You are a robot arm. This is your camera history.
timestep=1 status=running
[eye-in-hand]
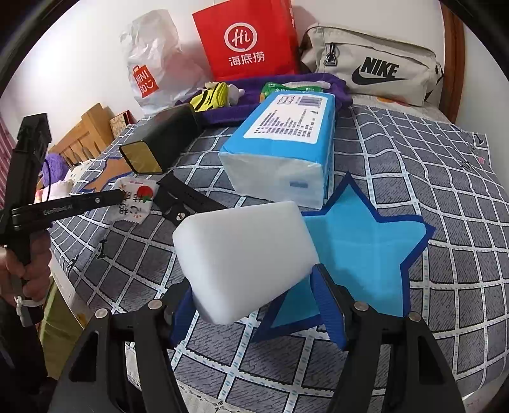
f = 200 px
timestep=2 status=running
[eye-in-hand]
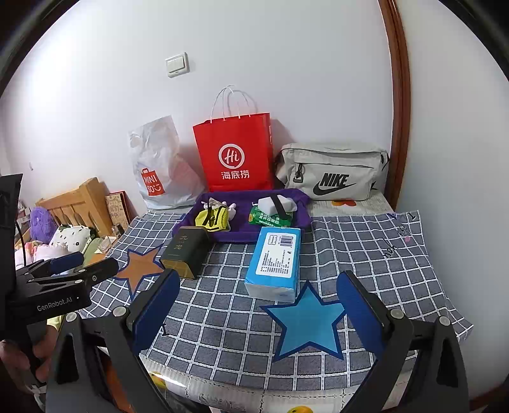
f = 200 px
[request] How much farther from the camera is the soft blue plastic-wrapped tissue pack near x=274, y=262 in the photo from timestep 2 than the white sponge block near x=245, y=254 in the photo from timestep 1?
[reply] 25.9 cm
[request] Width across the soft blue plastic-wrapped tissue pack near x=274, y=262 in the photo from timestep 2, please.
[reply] Around 9.3 cm
